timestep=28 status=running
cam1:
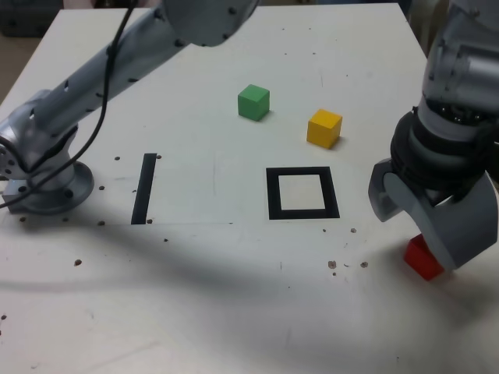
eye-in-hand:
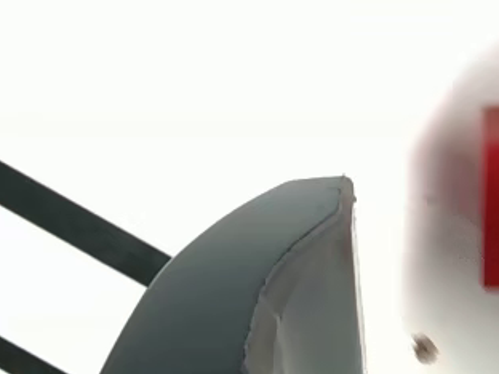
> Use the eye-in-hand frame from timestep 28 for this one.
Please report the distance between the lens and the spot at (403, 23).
roughly 17.7 centimetres
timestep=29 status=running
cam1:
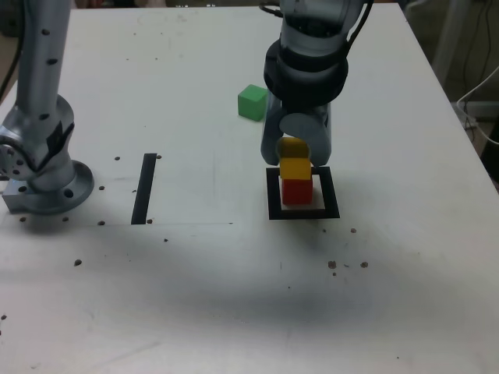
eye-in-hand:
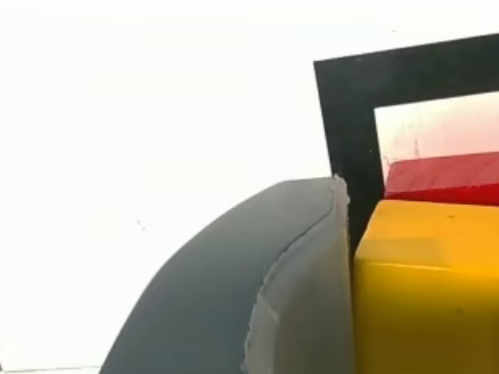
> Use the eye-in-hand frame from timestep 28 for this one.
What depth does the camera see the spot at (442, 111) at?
roughly 18.0 centimetres
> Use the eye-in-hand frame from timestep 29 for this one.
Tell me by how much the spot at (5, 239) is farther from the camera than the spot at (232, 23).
roughly 4.9 centimetres
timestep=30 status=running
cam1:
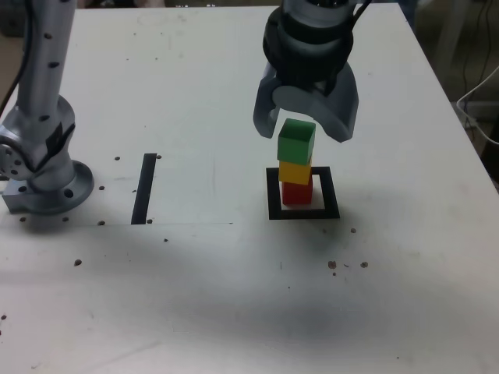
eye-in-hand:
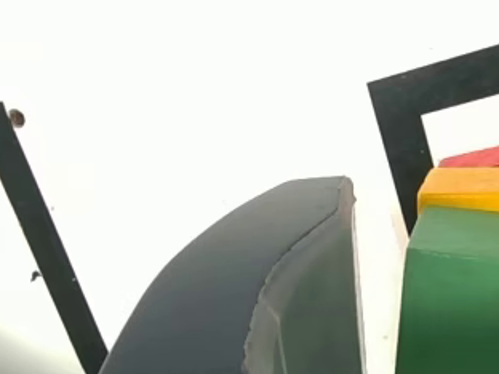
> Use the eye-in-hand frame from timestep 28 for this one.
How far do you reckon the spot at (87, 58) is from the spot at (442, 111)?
roughly 11.6 centimetres
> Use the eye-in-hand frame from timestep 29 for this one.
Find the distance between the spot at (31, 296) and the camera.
roughly 27.1 centimetres
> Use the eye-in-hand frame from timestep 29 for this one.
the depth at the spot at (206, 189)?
roughly 23.6 centimetres
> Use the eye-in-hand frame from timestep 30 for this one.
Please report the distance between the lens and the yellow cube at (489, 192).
roughly 16.6 centimetres
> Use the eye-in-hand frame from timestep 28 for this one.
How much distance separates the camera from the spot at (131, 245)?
roughly 23.6 centimetres
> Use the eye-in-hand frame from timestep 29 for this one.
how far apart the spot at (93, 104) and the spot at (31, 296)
roughly 8.8 centimetres
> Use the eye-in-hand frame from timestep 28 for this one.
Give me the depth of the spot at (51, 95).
roughly 22.6 centimetres
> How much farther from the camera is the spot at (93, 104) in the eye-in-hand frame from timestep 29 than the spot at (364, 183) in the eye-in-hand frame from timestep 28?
4.3 centimetres
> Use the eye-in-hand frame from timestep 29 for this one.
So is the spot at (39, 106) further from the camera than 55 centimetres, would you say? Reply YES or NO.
NO
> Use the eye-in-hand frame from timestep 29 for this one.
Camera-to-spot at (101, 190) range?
roughly 24.8 centimetres
